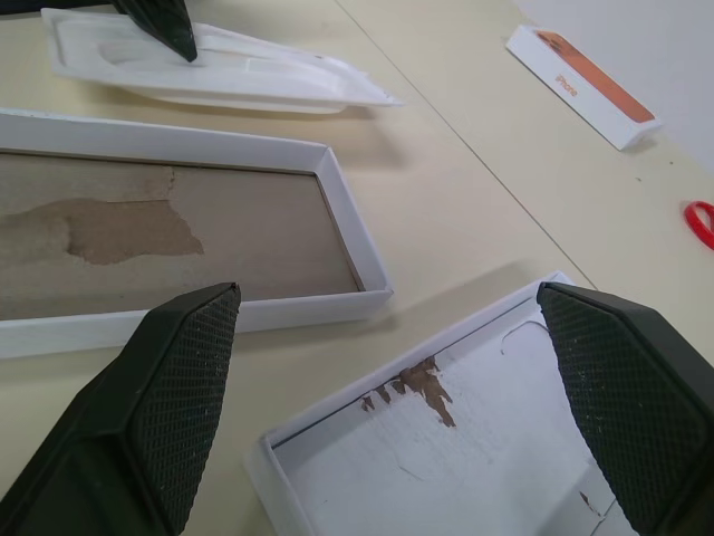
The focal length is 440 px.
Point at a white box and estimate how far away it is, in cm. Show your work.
Location: (614, 112)
Edge pixels: (516, 30), (642, 137)
Size in the image = sqrt((642 - 516)^2 + (137 - 30)^2) = 165 px
Real size: about 18.2 cm
Depth = focal length * real size / size in the image = 440 * 18.2 / 165 = 48.5 cm
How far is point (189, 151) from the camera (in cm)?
21.2
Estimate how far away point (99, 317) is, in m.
0.14
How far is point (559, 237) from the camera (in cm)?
32.9
